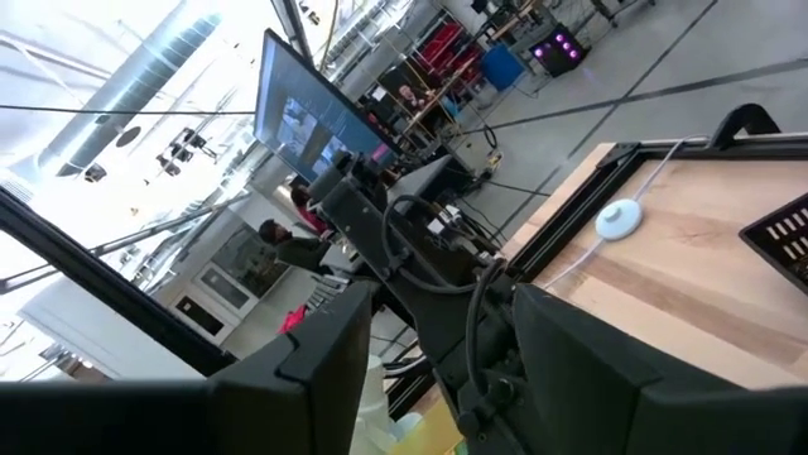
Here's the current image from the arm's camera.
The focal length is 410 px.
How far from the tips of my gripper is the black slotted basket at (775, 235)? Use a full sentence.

Right now, the black slotted basket at (775, 235) is 0.423 meters from the gripper tips.

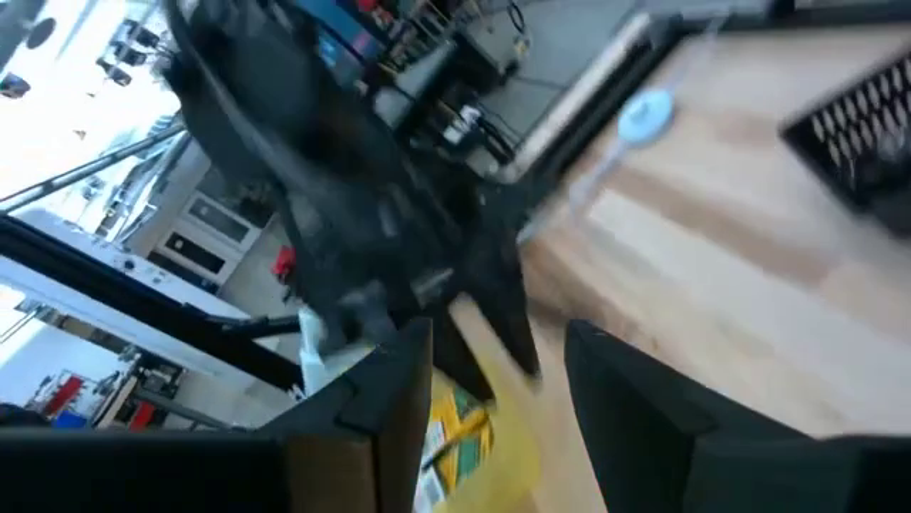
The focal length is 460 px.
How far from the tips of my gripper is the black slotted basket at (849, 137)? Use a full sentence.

Right now, the black slotted basket at (849, 137) is 0.370 meters from the gripper tips.

